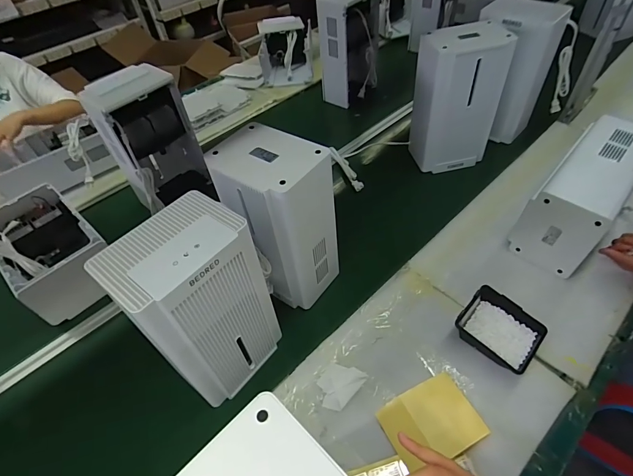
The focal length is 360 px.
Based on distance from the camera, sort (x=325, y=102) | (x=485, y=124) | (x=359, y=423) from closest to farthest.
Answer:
(x=359, y=423)
(x=485, y=124)
(x=325, y=102)

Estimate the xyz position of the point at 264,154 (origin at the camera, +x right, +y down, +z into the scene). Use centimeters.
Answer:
(-9.0, -14.6, 62.8)

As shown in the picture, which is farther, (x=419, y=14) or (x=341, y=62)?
(x=419, y=14)

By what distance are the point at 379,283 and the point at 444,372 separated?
250 millimetres

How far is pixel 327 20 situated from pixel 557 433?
1.26 m

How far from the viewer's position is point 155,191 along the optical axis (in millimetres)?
949

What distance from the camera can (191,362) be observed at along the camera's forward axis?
0.56 m

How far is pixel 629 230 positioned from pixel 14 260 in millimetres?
1497

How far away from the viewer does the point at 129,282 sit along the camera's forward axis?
1.510 feet

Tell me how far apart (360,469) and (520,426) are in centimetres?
28.3

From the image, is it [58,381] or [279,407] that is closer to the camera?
[279,407]

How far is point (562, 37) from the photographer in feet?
3.22

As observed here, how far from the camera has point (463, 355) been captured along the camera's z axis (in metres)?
0.68

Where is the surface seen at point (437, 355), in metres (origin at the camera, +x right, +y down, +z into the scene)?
(0.236, 0.230, 0.701)

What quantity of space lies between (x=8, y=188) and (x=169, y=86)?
0.59m

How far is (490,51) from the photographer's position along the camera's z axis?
839 mm

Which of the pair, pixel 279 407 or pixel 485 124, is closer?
pixel 279 407

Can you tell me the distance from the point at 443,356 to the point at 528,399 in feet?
0.50

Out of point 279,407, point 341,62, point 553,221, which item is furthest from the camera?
point 341,62

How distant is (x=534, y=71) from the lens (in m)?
0.96

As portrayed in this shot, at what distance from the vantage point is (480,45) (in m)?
0.84

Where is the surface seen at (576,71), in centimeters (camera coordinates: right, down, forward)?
(76.3, -48.9, 105.7)

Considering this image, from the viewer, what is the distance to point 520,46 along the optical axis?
3.266 feet
